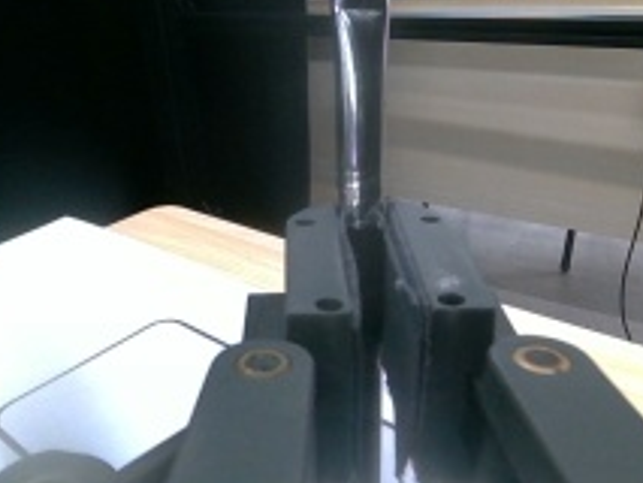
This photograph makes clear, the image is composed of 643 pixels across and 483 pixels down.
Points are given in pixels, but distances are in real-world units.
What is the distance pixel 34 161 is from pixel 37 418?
1063 millimetres

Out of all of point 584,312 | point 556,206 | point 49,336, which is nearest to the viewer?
point 49,336

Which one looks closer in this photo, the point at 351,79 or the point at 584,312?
the point at 351,79

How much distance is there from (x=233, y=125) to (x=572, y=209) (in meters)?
0.752

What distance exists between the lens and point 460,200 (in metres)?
1.571

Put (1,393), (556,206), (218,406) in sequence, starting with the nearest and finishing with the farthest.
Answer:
(218,406) < (1,393) < (556,206)

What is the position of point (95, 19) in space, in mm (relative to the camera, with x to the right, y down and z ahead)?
(-476, -466, 1345)

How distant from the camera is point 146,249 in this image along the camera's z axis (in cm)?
49.0

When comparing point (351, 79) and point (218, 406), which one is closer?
point (218, 406)

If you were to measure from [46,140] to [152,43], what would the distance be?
313 mm

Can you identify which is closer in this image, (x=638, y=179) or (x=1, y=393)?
(x=1, y=393)

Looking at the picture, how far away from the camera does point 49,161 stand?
1.295 meters

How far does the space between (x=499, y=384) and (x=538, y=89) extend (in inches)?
54.79

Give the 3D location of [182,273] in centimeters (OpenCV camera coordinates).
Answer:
(-9.6, 2.2, 45.2)

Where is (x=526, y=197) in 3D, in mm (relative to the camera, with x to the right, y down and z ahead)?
(453, -98, 1464)

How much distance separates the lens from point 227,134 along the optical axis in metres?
1.457

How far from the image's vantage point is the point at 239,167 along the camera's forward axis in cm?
147.5

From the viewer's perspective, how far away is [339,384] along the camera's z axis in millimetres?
80

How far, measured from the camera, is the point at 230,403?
0.210 feet

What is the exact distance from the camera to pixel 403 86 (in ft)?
5.050

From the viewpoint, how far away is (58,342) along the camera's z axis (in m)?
0.381

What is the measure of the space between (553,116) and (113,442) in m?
1.248

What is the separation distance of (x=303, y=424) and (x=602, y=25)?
980 mm
